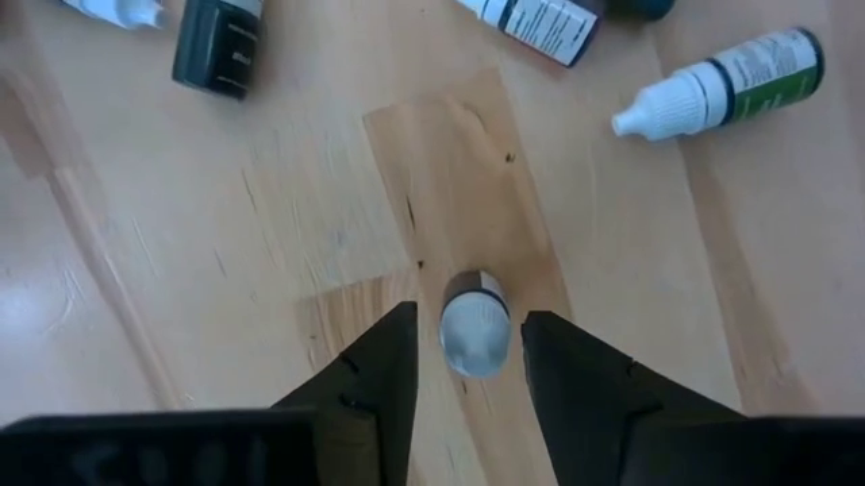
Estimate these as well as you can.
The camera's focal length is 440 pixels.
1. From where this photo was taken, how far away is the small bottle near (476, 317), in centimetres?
10.8 cm
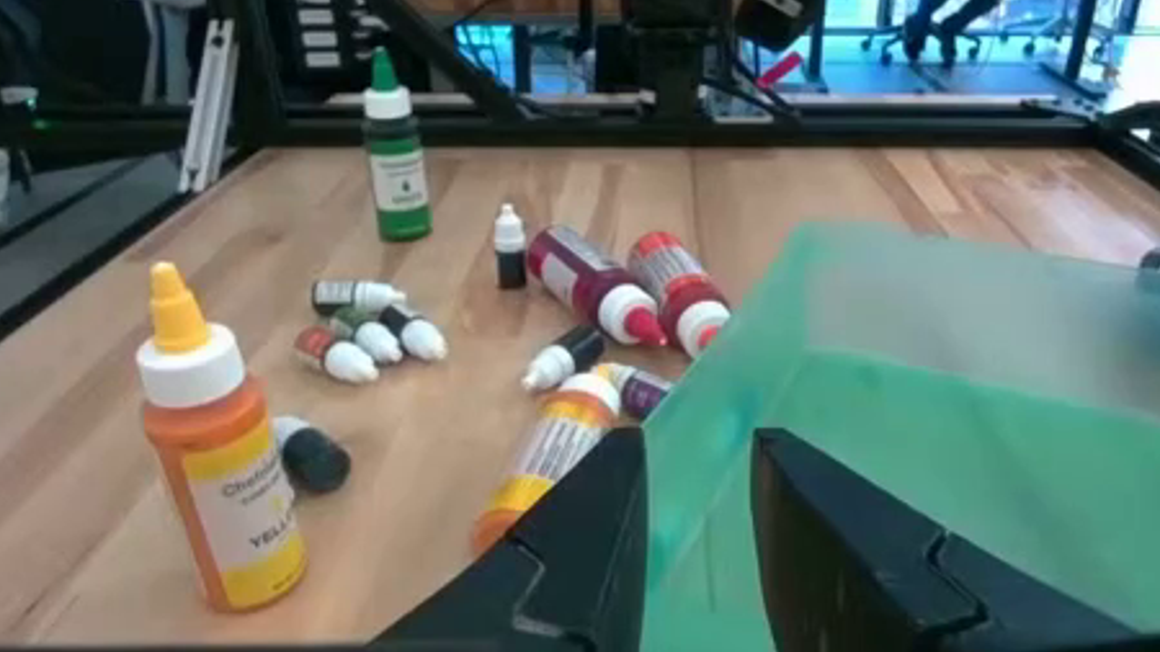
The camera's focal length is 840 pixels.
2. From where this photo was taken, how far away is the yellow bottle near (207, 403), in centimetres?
24.2 cm
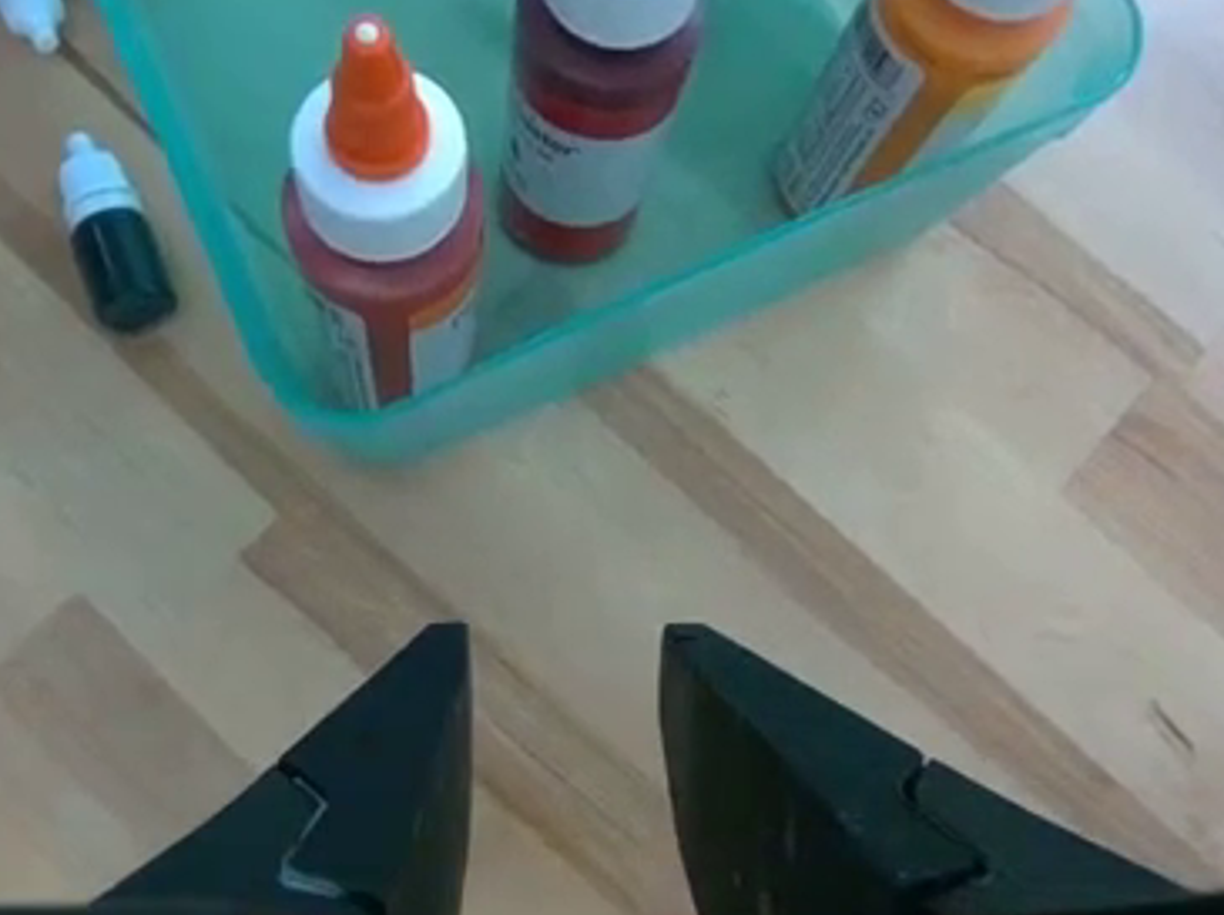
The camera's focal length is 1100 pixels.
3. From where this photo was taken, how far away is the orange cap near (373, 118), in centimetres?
15.5 cm
